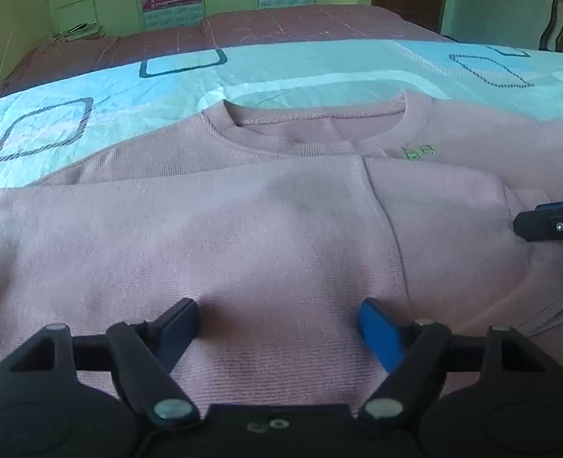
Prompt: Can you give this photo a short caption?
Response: Partly folded pink top on a bed

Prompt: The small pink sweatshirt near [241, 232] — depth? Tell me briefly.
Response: 192mm from the camera.

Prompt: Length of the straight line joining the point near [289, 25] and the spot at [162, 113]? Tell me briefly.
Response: It comes to 1278mm.

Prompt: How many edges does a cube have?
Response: Twelve

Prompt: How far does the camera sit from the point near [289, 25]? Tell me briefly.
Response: Around 1330mm.

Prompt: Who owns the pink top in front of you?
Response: I can't tell who owns it from a photo.

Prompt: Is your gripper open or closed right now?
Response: It's open, with a wide gap between the two fingers.

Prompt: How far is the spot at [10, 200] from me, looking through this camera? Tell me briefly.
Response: I'd estimate 207mm.

